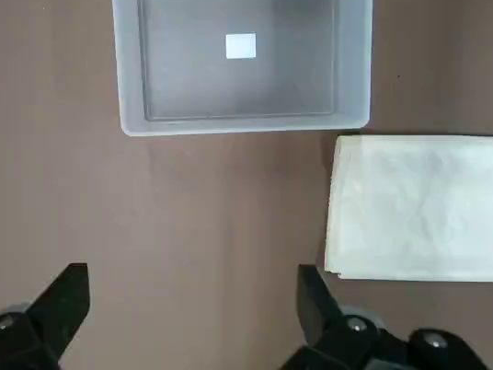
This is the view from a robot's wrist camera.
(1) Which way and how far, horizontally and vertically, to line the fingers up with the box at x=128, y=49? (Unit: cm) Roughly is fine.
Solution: 12 to the left / 15 up
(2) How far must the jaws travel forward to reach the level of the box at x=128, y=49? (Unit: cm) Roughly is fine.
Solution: 35
